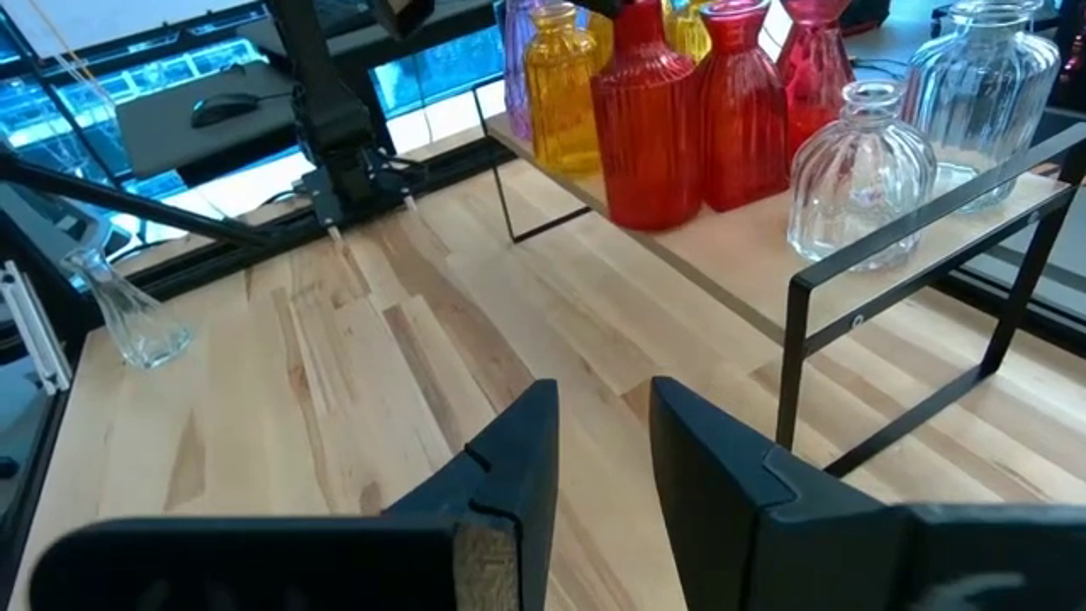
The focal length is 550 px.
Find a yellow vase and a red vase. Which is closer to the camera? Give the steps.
Yellow vase: pixel (560, 56), depth ~ 37.2 cm
Red vase: pixel (642, 85), depth ~ 29.9 cm
Compare the depths: 29.9 < 37.2
Closer: red vase
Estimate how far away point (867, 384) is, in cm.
40.1
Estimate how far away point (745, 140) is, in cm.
32.3
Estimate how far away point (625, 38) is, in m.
0.302
